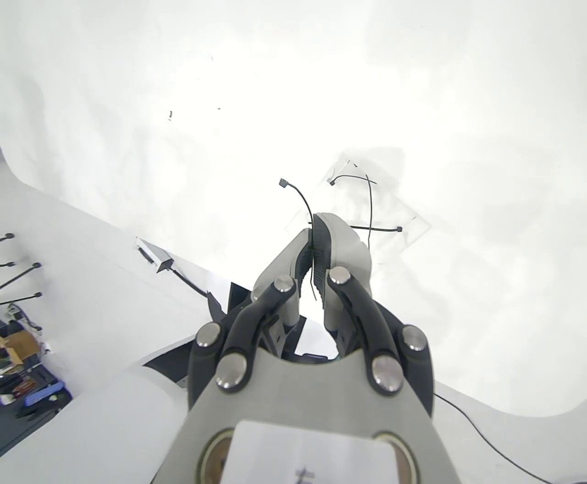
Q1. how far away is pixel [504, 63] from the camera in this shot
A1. 14.4 centimeters

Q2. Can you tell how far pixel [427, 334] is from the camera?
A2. 23.0 centimeters

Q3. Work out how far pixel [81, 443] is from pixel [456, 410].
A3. 143.3 centimeters

